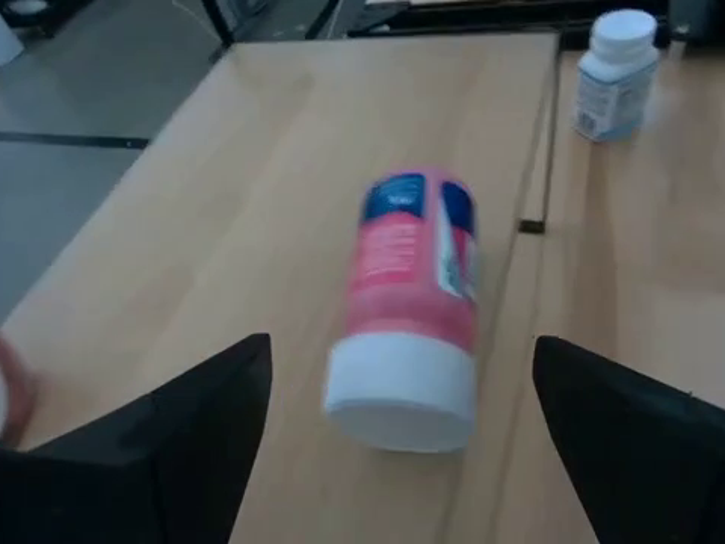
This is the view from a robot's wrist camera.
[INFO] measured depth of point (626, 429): 3.0in
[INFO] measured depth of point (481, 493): 10.2in
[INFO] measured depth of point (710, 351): 10.8in
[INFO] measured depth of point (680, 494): 2.6in
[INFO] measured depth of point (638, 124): 15.2in
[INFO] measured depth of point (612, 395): 3.1in
